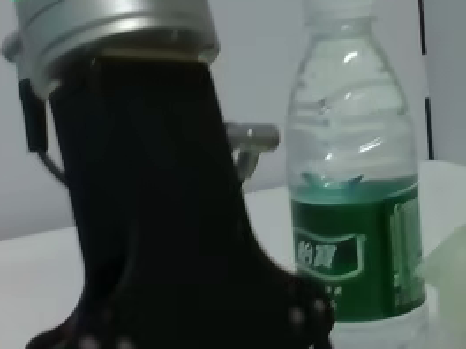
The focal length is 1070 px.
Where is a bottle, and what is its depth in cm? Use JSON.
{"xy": [350, 131], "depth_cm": 47.0}
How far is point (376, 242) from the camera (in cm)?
47.1
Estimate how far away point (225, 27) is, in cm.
87.1
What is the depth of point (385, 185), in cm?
47.1
